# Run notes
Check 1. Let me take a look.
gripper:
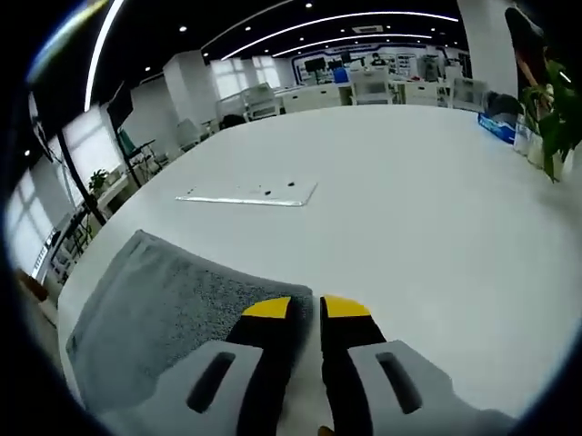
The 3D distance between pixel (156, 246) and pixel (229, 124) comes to 246.5 cm.
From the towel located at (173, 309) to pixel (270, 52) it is 747.7 cm.
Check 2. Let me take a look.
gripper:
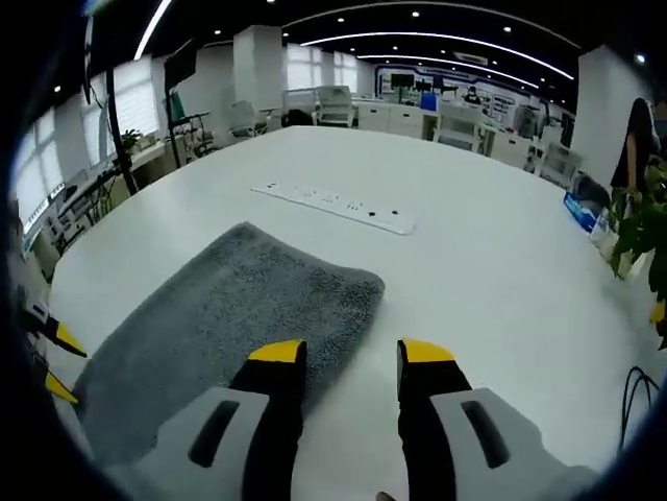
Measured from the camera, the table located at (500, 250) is 24.1 cm away.
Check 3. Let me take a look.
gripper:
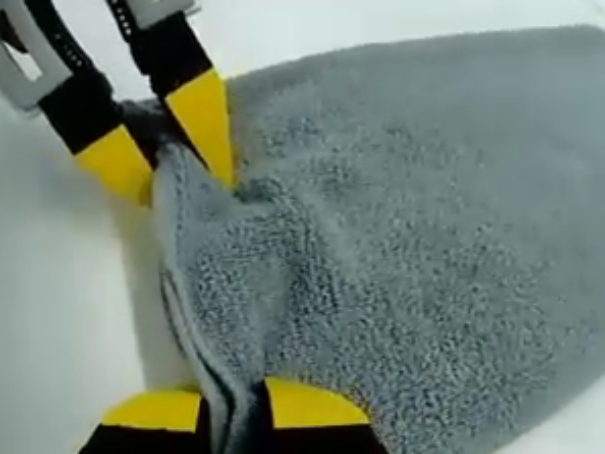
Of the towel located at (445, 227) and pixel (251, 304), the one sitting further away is the towel located at (445, 227).
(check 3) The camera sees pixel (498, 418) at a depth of 11.9 cm.
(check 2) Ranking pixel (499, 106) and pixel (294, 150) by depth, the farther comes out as pixel (499, 106).
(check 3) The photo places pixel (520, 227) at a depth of 15.7 cm.
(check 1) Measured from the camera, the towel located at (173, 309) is 13.9 cm away.
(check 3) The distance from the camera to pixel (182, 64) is 13.1 cm.
